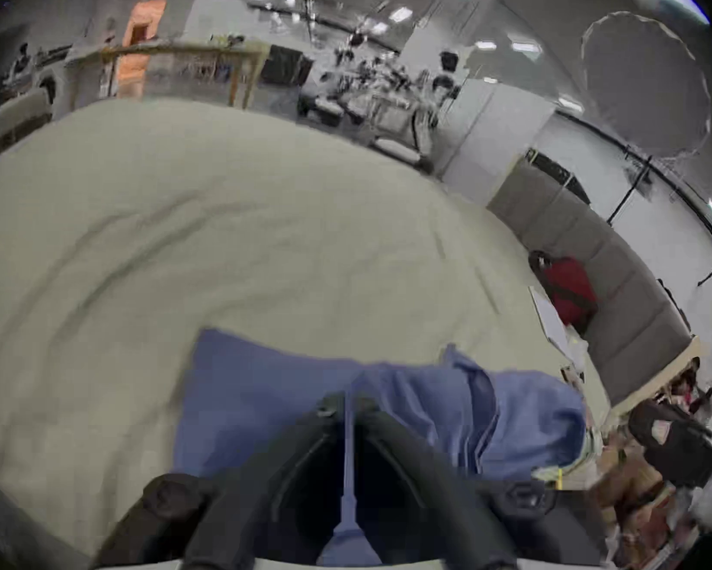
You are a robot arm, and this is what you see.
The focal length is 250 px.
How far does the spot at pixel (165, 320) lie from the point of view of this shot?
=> The camera is 14.9 cm from the spot at pixel (165, 320).
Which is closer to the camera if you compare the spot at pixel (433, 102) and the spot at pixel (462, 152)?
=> The nearer one is the spot at pixel (433, 102).
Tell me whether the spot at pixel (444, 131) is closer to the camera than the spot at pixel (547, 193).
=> No
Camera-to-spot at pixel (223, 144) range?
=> 37.2 cm or so.
